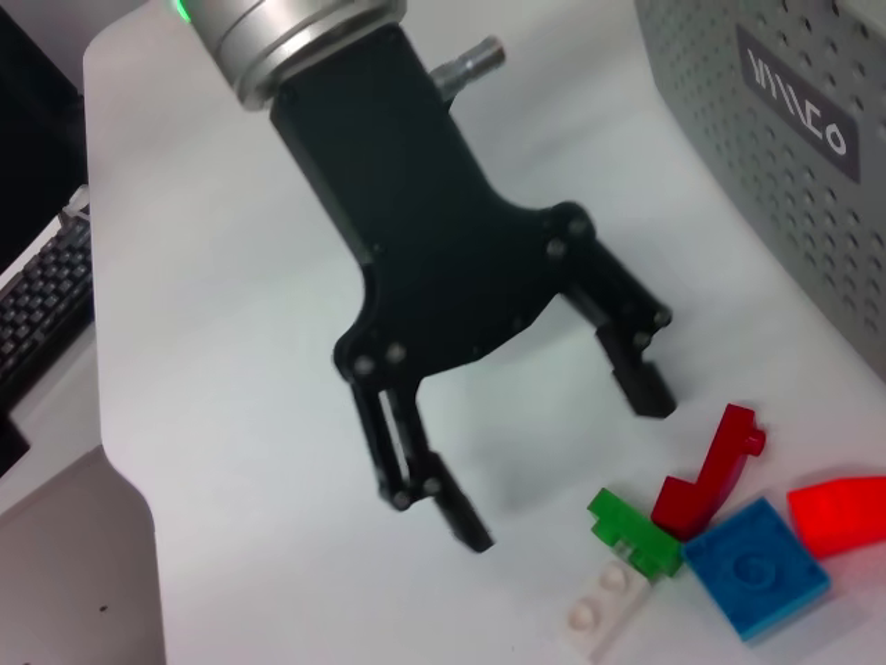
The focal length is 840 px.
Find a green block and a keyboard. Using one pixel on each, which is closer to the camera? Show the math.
Green block: pixel (630, 527), depth ≈ 27.5 cm
Keyboard: pixel (42, 297), depth ≈ 81.3 cm
Comparison: 27.5 < 81.3
Closer to the camera: green block
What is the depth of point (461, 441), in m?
0.331
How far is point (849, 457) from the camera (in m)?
0.273
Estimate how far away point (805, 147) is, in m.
0.235
